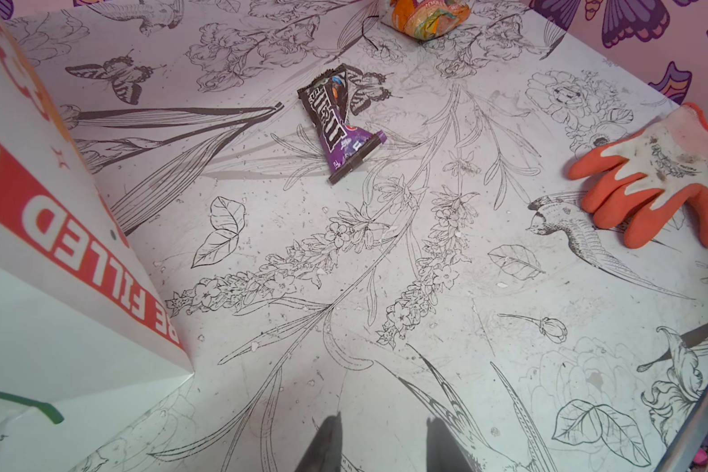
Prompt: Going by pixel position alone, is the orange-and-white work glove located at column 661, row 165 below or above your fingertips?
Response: above

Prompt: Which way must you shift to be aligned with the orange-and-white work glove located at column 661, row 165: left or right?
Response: right

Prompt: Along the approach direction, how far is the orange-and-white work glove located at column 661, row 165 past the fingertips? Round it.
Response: roughly 26 centimetres

